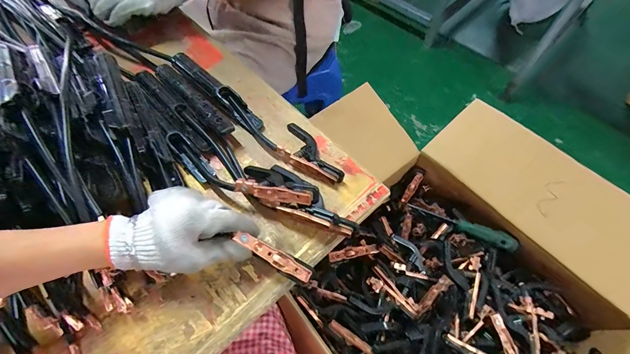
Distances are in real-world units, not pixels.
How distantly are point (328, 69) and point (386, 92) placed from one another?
1196mm

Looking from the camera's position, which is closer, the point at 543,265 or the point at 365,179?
the point at 365,179

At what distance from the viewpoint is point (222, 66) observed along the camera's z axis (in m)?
0.530

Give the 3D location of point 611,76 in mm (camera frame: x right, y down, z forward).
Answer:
(1614, -547, 1633)

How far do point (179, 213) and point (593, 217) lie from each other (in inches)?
24.28

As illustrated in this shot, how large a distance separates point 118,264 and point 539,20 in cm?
207.6

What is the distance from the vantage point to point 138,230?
0.964 feet

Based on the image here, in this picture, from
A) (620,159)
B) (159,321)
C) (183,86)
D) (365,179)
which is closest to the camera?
(159,321)

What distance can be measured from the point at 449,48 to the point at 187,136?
1.800 m

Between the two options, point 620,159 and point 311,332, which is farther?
point 620,159

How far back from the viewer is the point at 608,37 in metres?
1.533

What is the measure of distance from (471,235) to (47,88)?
0.653 metres

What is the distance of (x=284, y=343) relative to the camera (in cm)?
44.6

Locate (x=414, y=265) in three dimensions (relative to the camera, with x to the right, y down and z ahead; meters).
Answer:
(0.173, 0.152, 0.518)

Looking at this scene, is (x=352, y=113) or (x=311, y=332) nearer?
(x=311, y=332)

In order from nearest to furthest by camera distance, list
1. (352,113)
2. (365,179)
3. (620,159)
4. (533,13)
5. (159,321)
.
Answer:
(159,321), (365,179), (352,113), (620,159), (533,13)

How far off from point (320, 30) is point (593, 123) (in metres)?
1.379

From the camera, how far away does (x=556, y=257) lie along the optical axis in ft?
1.621

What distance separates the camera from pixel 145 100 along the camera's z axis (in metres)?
0.441

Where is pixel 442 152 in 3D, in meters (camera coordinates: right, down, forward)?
(0.237, -0.045, 0.556)

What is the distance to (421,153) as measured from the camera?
1.848 ft

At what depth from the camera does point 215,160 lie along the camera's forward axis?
0.435m

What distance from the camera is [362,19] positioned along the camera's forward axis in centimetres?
162.1
